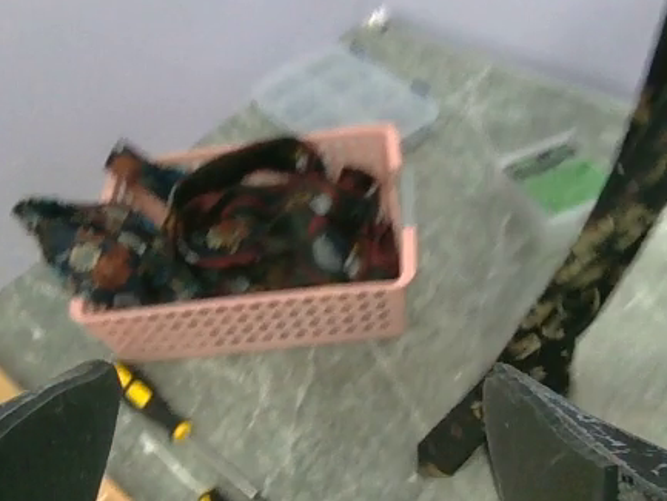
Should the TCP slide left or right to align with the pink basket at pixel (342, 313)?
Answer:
right
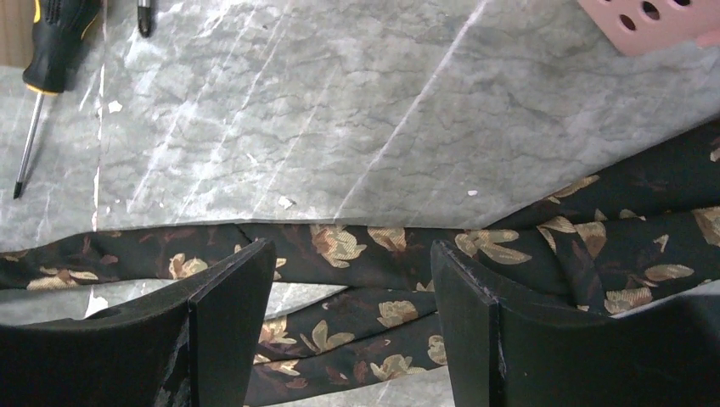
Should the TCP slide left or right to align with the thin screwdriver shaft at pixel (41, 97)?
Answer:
left
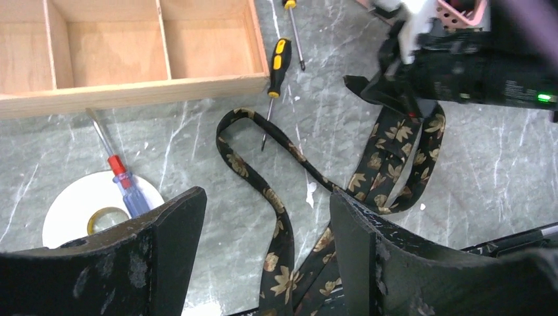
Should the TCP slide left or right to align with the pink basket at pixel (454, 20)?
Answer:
right
